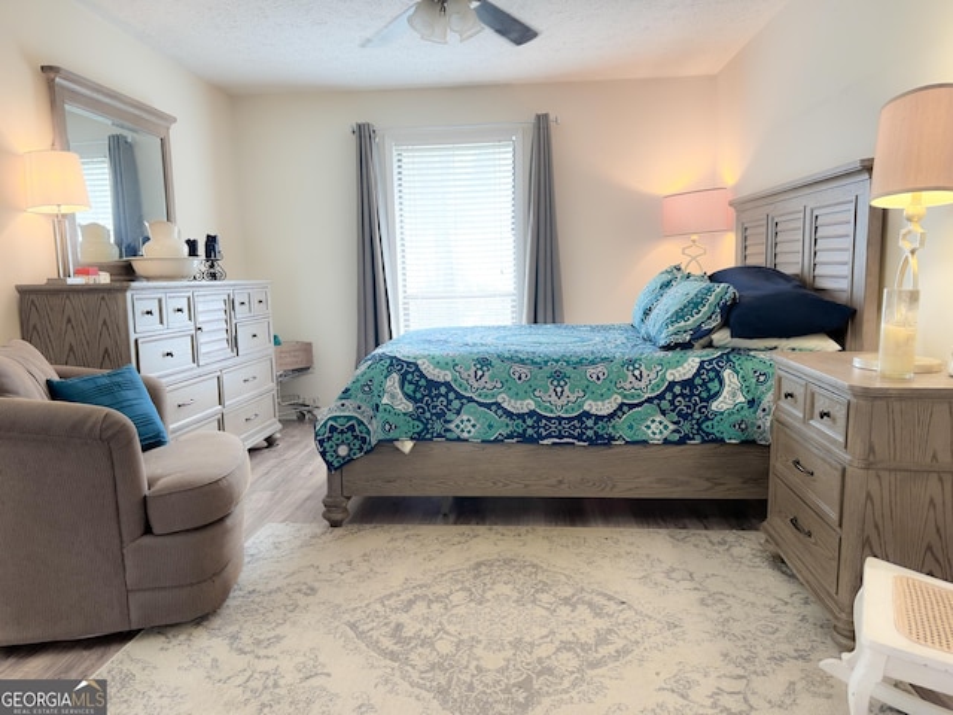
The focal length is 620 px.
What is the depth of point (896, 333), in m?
1.812
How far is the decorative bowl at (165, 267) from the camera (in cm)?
335.9
